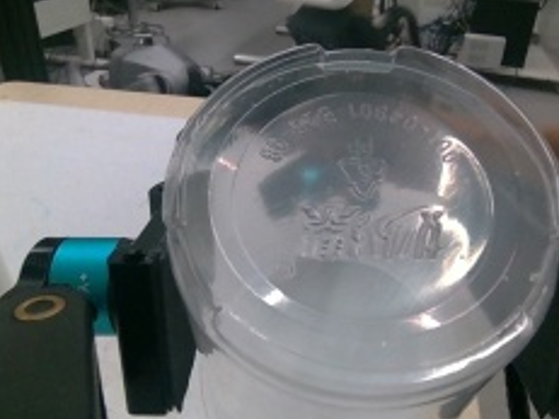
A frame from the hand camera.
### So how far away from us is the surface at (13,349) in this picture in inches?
2.5 inches

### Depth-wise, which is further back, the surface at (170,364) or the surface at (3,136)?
the surface at (3,136)

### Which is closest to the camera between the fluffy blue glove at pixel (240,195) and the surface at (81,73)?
The camera can't see the fluffy blue glove from here.

